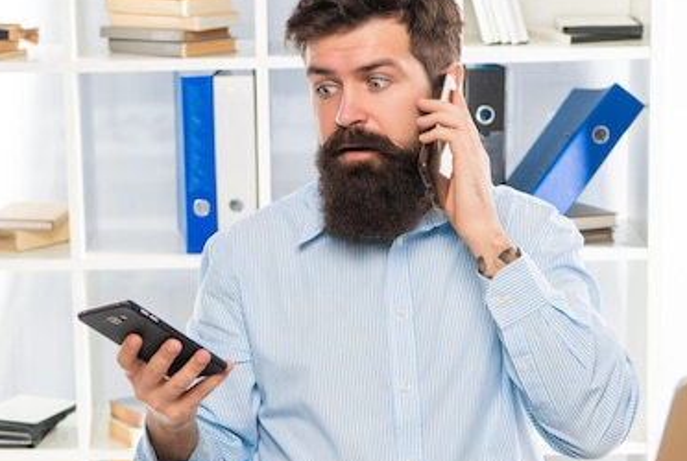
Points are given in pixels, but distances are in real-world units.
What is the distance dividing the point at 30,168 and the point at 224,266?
1.47 meters

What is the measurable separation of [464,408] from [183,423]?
1.39 feet

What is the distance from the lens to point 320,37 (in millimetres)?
2301

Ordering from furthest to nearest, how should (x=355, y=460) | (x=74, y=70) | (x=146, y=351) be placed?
(x=74, y=70)
(x=355, y=460)
(x=146, y=351)

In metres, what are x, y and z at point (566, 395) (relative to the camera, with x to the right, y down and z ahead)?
(0.30, 0.22, 2.12)

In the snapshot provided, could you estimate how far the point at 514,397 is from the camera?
2.23 metres

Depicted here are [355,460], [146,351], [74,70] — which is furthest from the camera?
[74,70]

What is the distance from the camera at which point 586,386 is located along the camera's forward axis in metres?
2.12

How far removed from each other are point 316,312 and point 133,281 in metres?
1.53

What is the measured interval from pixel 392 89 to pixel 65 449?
4.65ft

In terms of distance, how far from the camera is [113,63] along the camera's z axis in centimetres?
324

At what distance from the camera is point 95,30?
11.9ft

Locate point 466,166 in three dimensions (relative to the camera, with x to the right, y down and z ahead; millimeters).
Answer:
(171, -89, 2217)

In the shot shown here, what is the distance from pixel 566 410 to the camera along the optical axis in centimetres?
213

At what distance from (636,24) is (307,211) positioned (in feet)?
4.10

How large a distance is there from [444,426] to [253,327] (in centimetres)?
31

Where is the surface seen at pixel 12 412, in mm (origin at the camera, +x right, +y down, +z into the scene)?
(-730, 400, 3447)

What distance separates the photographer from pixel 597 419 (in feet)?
7.03

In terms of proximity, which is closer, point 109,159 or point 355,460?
point 355,460

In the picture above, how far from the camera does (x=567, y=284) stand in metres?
2.25

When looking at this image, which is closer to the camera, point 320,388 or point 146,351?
point 146,351

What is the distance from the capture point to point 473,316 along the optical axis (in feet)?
7.33

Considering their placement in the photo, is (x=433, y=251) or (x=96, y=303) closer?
(x=433, y=251)
